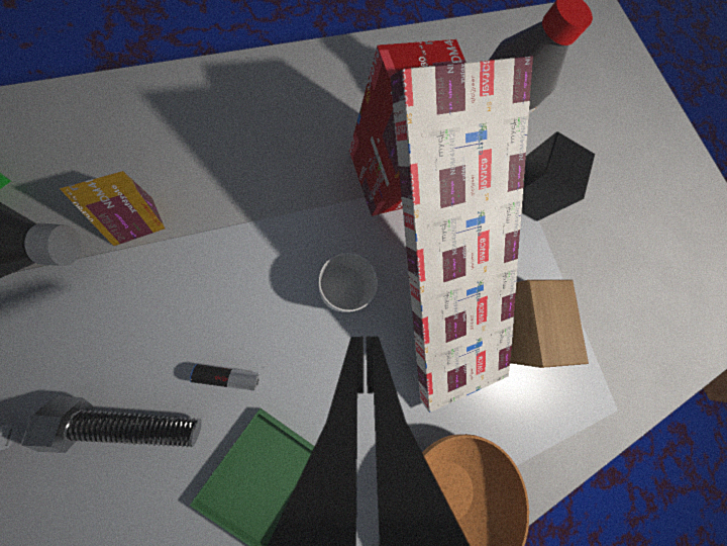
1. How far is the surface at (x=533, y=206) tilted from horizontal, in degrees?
90 degrees
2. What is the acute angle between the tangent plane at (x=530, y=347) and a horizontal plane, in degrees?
90 degrees
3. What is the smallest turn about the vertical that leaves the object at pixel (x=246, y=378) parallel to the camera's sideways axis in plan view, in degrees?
10 degrees
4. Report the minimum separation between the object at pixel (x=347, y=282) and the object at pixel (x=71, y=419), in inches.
5 in
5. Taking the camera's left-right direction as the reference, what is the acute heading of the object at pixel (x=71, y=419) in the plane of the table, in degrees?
7 degrees
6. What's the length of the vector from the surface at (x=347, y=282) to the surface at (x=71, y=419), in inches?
9 in
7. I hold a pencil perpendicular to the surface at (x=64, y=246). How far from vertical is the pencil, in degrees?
90 degrees
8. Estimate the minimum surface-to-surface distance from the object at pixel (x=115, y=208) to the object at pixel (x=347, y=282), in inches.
6 in
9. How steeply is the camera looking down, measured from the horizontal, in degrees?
73 degrees
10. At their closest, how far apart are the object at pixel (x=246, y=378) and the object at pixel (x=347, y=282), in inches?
3 in
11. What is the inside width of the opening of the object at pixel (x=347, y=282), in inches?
2 in
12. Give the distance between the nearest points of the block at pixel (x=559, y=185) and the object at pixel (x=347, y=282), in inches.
7 in
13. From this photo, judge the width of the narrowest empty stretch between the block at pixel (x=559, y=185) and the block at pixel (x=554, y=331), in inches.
3 in
